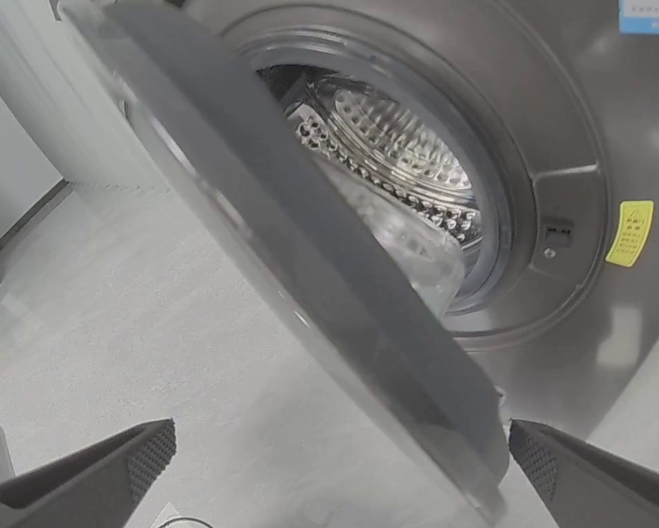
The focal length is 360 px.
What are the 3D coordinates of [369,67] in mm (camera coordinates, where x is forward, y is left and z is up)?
(199, -24, 120)

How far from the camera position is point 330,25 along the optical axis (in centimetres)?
19.0

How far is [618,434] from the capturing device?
45.2 cm

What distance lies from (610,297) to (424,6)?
0.760 ft

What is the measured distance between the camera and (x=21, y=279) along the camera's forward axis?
198.5 cm

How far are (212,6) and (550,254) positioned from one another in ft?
1.00

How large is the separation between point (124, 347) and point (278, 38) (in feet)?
3.80

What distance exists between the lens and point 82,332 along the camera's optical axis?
1237 millimetres

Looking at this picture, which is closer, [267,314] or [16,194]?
[267,314]

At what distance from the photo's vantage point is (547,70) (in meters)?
0.14

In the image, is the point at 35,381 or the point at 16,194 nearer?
the point at 35,381

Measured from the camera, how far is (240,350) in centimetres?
89.1

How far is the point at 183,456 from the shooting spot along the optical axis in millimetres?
728

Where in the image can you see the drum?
(389, 143)

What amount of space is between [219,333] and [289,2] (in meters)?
0.89

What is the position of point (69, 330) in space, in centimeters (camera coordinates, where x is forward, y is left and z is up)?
(128.8, 108.5, -29.0)

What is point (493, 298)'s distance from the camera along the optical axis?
306 mm

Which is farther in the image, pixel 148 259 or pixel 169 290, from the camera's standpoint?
pixel 148 259
